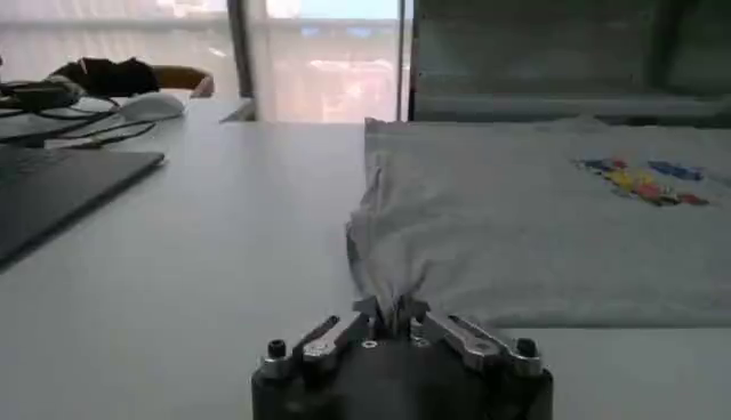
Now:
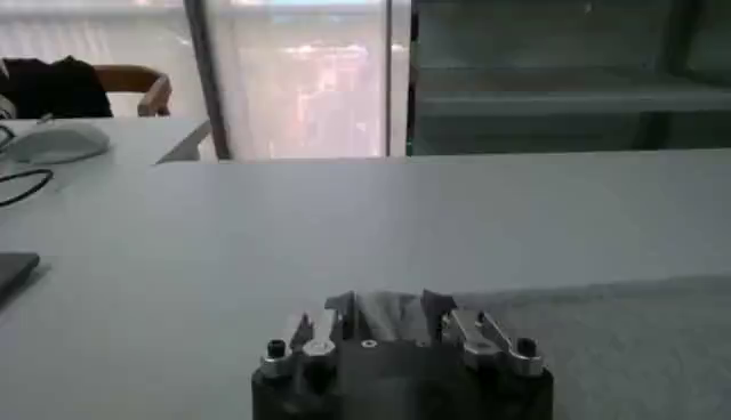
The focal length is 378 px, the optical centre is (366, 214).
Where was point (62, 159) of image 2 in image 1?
[153, 118]
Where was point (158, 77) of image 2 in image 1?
[204, 75]
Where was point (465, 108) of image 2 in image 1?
[460, 107]
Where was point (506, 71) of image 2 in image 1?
[504, 80]
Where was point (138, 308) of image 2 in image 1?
[220, 179]
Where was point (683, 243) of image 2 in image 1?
[554, 169]
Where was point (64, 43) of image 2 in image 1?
[127, 47]
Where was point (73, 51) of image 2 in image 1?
[132, 55]
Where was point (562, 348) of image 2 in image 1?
[449, 199]
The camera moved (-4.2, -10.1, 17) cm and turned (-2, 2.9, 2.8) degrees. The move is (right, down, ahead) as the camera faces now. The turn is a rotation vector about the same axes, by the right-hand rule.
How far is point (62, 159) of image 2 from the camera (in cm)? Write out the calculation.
In image 1: (153, 118)
Lens distortion: small
Without the rotation = (153, 118) rotated by (2, -2.9, -2.8) degrees = (120, 112)
Disparity in x = 120 - 62 = 58 px
Pixels from centre = 120 - 366 = -246 px
Depth = (focal length · move right - pixels from centre · move ahead) / disparity = (378 · (-4.2) - (-246) · 17) / 58 = (-1587.6 - (-4182)) / 58 = 2594.4 / 58 = 44.7 cm
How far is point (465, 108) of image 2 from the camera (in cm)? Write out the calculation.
In image 1: (460, 107)
Lens distortion: small
Without the rotation = (460, 107) rotated by (2, -2.9, -2.8) degrees = (435, 90)
Disparity in x = 435 - 465 = -30 px
Pixels from centre = 435 - 366 = 69 px
Depth = (focal length · move right - pixels from centre · move ahead) / disparity = (378 · (-4.2) - 69 · 17) / (-30) = (-1587.6 - 1173) / (-30) = -2760.6 / (-30) = 92.0 cm
